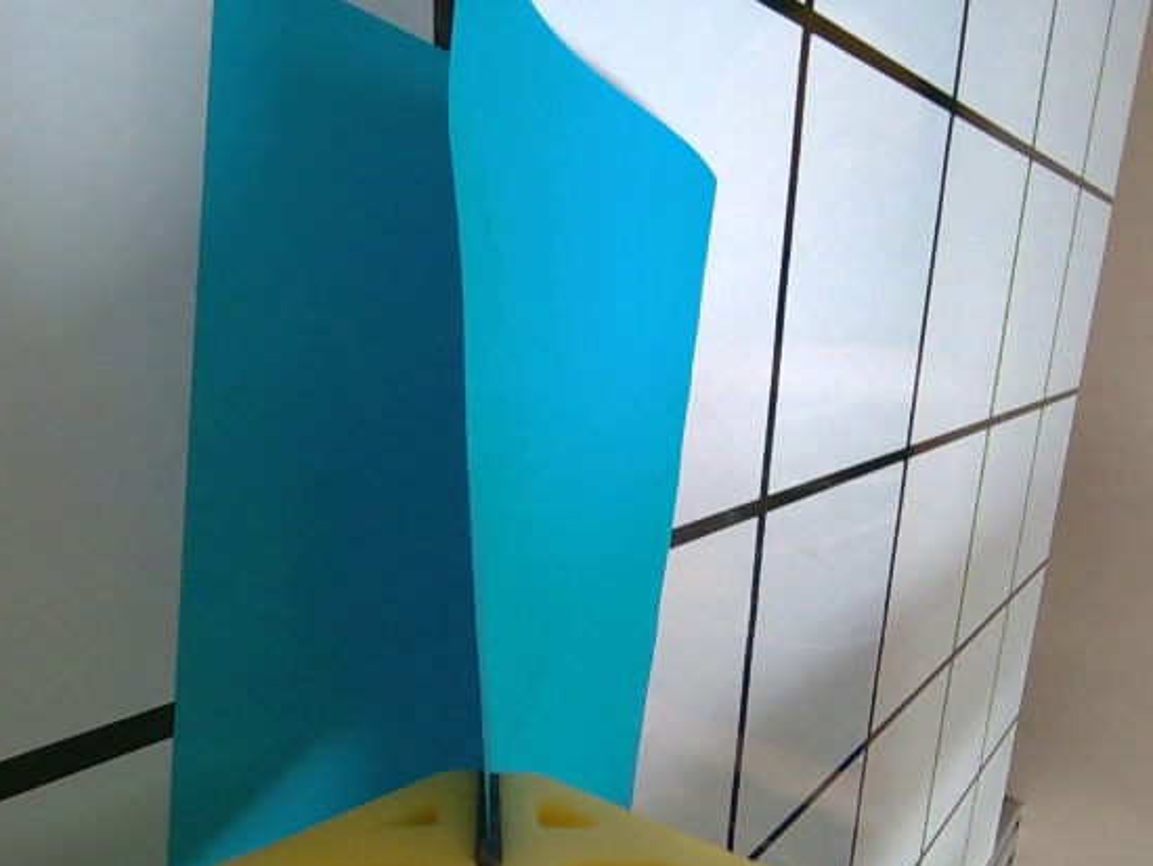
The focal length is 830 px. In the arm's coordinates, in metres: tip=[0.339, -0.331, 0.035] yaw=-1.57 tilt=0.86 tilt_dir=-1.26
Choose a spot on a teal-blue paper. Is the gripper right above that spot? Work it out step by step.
Teal-blue paper: pixel (325, 598)
Where the gripper would land: (362, 744)
Error right in the image ~ -0.004 m
Error up in the image ~ 0.021 m
Image right, in the arm's axes = (cos(yaw), sin(yaw)) = (cos(-1.57), sin(-1.57)) = (0.001, -1.000)
Image up, in the arm's axes = (-sin(yaw), cos(yaw)) = (1.000, 0.001)
Move = error right * image right + error up * image up = -0.004 * (0.001, -1.000) + 0.021 * (1.000, 0.001) = (0.021, 0.004) m
Target = tip + move = (0.339, -0.331) + (0.021, 0.004) = (0.360, -0.327) m
Distance to move = sqrt(0.021**2 + 0.004**2) = 0.021 m
Lined up (within 0.02 m)? 0.021 >= 0.02, so no
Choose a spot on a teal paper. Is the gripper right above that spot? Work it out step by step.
Teal paper: pixel (581, 198)
Where the gripper would land: (362, 744)
Error right in the image ~ 0.043 m
Error up in the image ~ 0.071 m
Image right, in the arm's axes = (cos(yaw), sin(yaw)) = (cos(-1.57), sin(-1.57)) = (0.001, -1.000)
Image up, in the arm's axes = (-sin(yaw), cos(yaw)) = (1.000, 0.001)
Move = error right * image right + error up * image up = 0.043 * (0.001, -1.000) + 0.071 * (1.000, 0.001) = (0.071, -0.043) m
Target = tip + move = (0.339, -0.331) + (0.071, -0.043) = (0.410, -0.374) m
Distance to move = sqrt(0.071**2 + (-0.043)**2) = 0.083 m
Lined up (within 0.02 m)? 0.083 >= 0.02, so no
